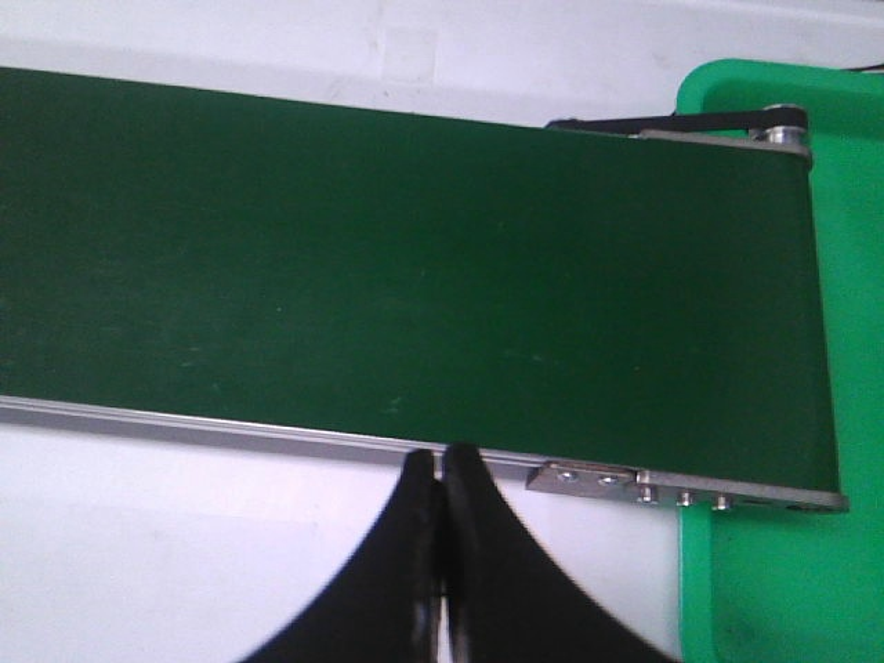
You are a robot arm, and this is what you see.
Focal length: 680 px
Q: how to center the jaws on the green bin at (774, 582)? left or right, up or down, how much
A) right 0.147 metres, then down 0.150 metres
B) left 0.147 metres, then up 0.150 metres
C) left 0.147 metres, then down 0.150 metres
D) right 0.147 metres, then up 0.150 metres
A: A
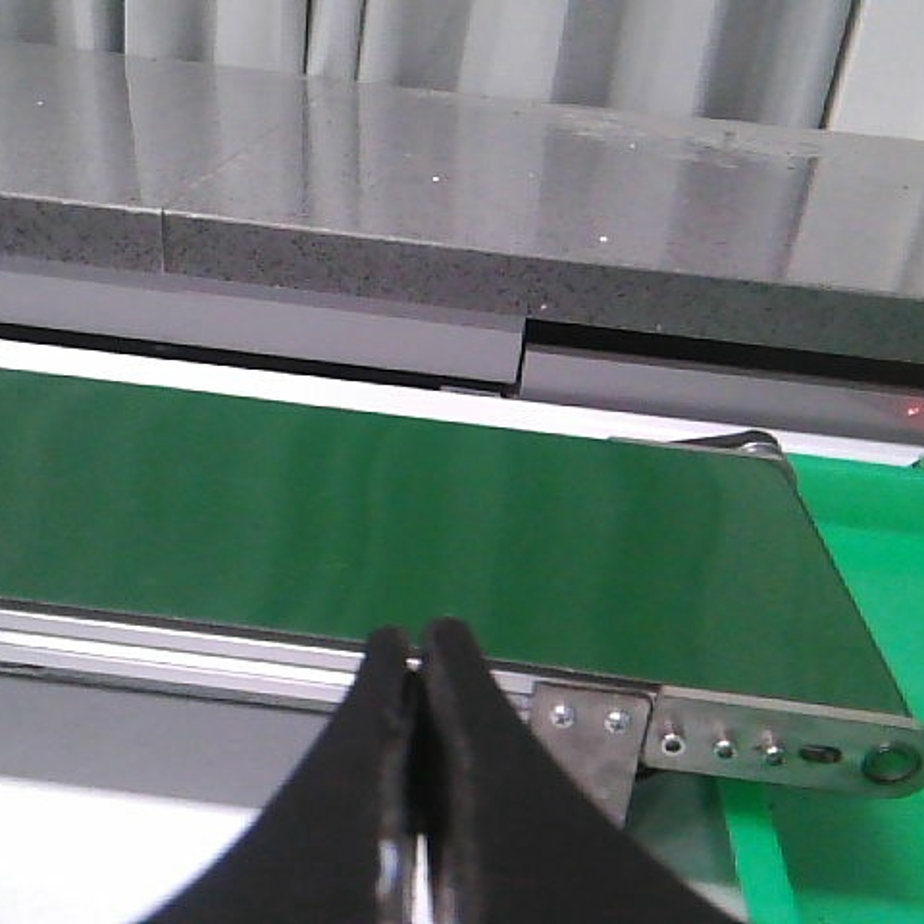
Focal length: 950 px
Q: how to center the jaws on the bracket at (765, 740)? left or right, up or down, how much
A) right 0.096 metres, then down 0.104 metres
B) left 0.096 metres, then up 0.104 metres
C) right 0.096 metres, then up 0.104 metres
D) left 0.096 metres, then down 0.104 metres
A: A
